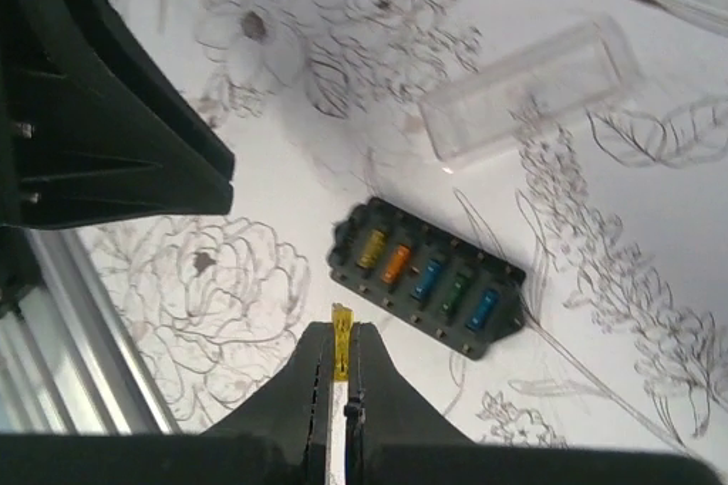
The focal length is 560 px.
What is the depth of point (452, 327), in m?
0.267
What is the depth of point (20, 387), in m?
0.394
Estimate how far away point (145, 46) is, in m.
0.387
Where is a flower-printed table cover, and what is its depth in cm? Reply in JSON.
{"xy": [647, 216], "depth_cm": 26.8}
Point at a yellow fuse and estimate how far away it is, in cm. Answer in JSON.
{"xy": [373, 251], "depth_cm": 27.9}
